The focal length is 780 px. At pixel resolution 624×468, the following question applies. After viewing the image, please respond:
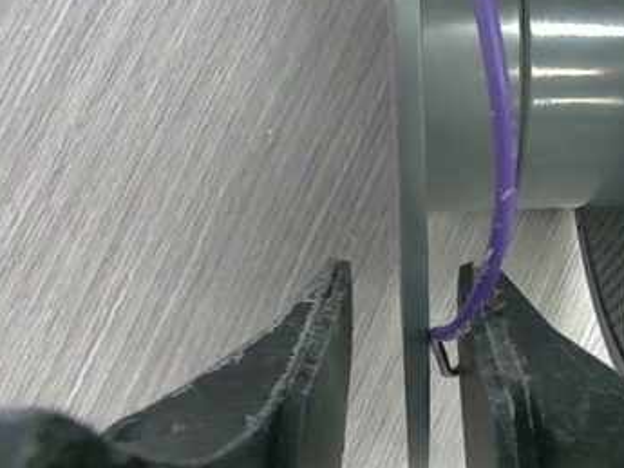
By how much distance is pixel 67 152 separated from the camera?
297 millimetres

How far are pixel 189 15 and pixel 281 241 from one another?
0.091m

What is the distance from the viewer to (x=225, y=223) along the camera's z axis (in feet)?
0.946

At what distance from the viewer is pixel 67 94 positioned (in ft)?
0.979

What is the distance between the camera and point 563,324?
27.3cm

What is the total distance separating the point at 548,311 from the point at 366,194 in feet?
0.257

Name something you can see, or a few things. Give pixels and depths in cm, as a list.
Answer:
- grey spool (614, 56): 14.7 cm
- flange (409, 111): 9.3 cm

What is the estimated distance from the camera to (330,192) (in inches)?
11.23

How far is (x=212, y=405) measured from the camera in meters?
0.084

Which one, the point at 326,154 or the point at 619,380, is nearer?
the point at 619,380

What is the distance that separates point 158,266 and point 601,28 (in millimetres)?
189

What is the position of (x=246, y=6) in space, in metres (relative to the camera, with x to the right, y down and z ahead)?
(-0.024, -0.085, 0.294)

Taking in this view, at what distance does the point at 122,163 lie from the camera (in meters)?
0.294

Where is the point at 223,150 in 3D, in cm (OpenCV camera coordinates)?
(-3.1, -3.1, 29.1)

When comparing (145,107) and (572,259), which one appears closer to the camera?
(572,259)

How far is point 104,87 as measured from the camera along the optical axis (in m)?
0.297

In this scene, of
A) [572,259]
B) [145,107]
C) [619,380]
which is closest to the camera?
[619,380]

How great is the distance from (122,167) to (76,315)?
54 millimetres
